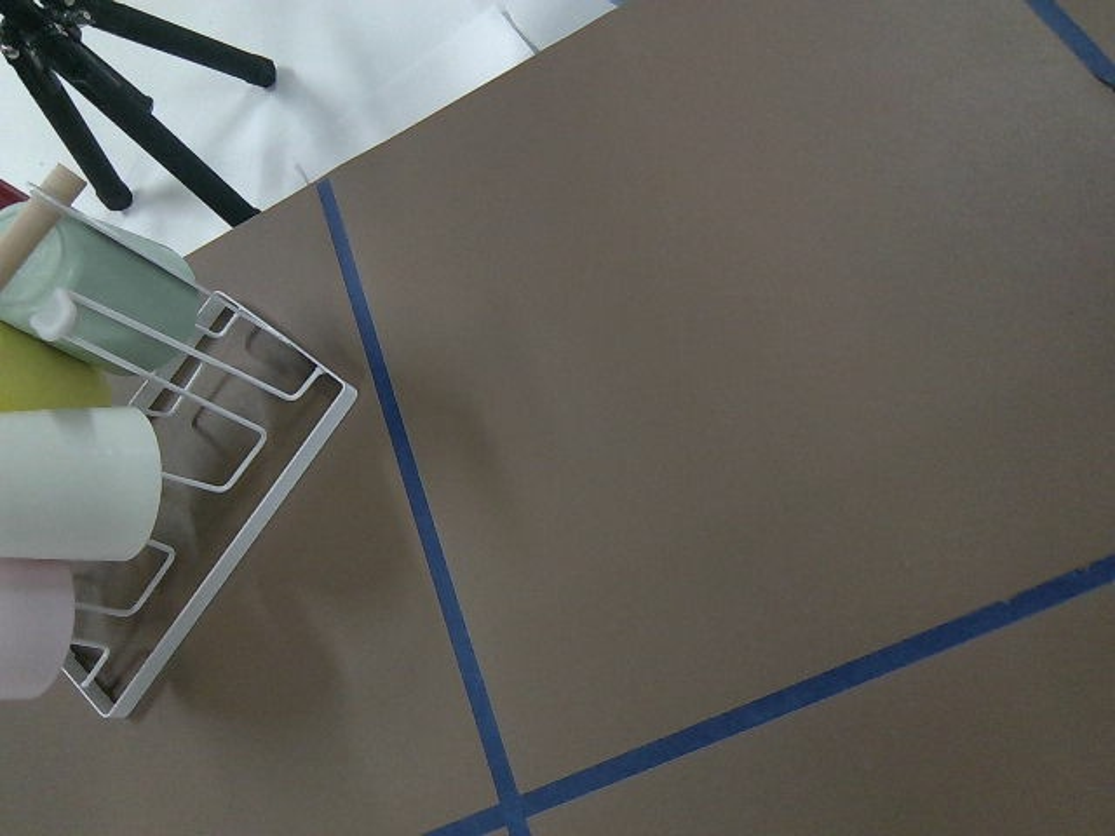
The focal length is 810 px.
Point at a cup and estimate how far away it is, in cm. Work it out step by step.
Position in the image: (82, 469)
Endpoints: (81, 410), (81, 559)
Span in pixels = 559 - 410 = 149 px
Physical span ≈ 6.8 cm
Distance = focal length · physical span / span in pixels = 810 · 6.8 / 149 = 37.0 cm
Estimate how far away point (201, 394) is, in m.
0.502
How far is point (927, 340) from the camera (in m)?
0.377
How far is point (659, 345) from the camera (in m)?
0.418
